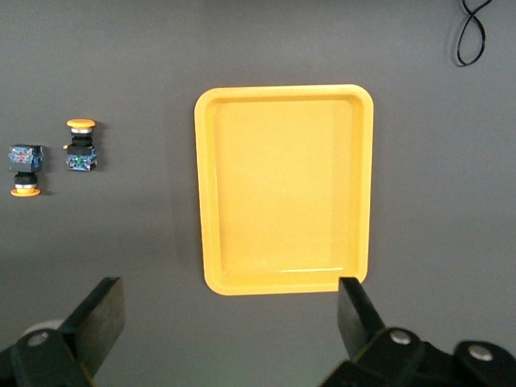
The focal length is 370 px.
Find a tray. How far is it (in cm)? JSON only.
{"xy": [284, 152], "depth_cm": 58.0}
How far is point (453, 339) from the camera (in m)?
0.656
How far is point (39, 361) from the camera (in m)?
0.094
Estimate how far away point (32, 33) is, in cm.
54.4
